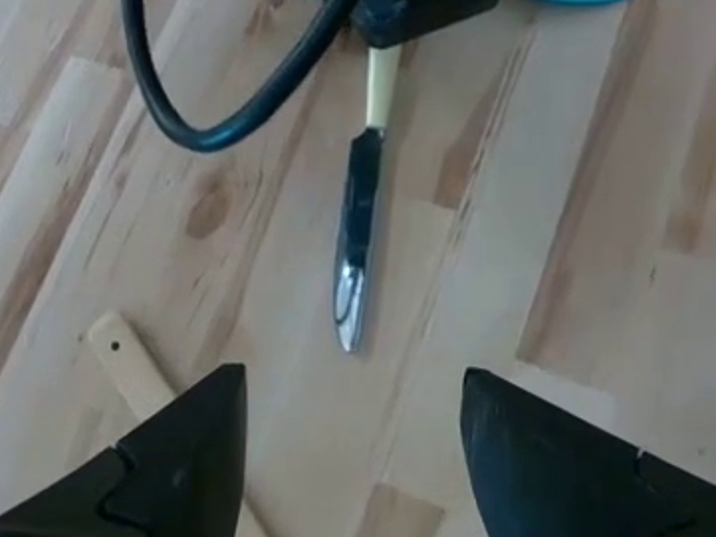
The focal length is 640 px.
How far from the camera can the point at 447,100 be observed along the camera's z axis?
322 mm

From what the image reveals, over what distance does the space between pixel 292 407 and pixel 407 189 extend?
0.115 metres

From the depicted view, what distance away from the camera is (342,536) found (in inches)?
10.60

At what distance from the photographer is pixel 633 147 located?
12.29 inches

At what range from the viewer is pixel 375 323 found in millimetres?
293

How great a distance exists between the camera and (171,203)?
31.3cm

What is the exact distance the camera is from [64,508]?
0.058 m

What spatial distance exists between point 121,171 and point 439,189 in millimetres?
158

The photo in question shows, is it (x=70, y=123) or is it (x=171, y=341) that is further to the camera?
(x=70, y=123)

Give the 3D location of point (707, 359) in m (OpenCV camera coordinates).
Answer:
(0.146, 0.039, 0.285)

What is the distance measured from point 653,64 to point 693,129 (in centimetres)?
3.7

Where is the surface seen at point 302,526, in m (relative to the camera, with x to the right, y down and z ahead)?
(-0.024, 0.111, 0.270)

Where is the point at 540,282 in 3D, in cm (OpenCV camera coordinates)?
(8.0, 0.6, 29.6)

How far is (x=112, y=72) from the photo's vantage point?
33.4cm

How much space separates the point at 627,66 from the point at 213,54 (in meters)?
0.205

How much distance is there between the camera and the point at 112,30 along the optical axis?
1.118 ft

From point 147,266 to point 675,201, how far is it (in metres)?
0.245

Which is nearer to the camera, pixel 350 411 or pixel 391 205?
pixel 350 411

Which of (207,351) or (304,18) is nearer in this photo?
(207,351)

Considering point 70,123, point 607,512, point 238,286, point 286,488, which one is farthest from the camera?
point 70,123

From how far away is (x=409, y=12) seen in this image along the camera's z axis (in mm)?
223

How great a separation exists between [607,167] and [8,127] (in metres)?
0.303

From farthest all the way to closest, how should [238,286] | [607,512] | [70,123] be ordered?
[70,123]
[238,286]
[607,512]
